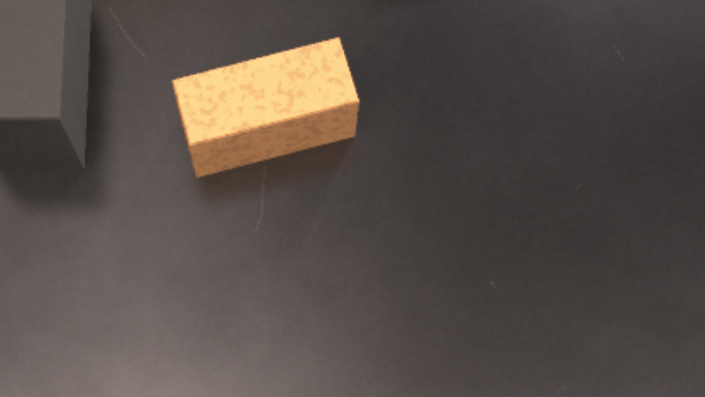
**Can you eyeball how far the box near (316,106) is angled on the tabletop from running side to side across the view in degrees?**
16

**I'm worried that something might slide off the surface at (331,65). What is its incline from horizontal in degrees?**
0

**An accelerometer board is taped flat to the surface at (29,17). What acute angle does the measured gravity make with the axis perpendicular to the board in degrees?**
0

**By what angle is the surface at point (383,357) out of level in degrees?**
0

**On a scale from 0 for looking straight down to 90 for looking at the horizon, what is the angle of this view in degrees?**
18

